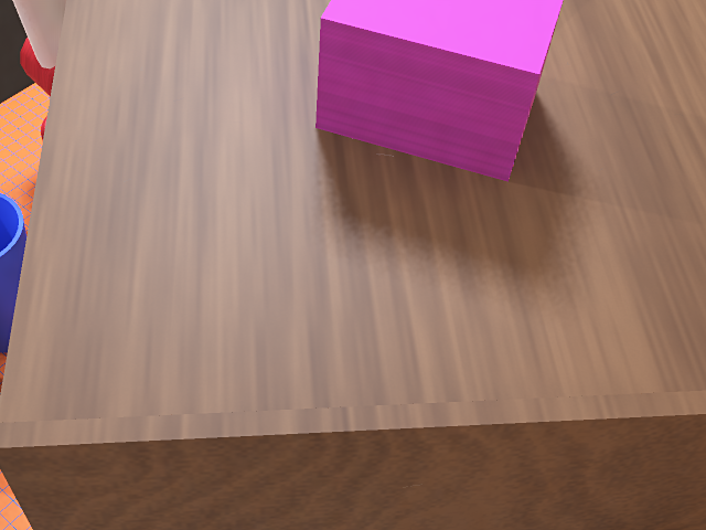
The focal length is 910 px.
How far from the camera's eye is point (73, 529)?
1.068ft

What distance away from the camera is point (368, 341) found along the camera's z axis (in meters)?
0.307

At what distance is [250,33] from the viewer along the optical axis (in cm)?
40.5

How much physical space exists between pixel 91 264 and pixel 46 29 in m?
0.414

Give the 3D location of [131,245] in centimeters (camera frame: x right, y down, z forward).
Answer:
(-8.0, -0.7, 32.6)

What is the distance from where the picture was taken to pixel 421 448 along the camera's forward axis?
299mm

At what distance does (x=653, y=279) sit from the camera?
0.332m

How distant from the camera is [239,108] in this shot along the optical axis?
374 mm

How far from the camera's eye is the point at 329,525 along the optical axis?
0.343 metres

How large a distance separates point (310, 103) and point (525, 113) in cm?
9.5

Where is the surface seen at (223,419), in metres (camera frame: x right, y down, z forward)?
(-0.041, 0.048, 0.285)

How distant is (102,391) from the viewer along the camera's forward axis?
0.946 feet
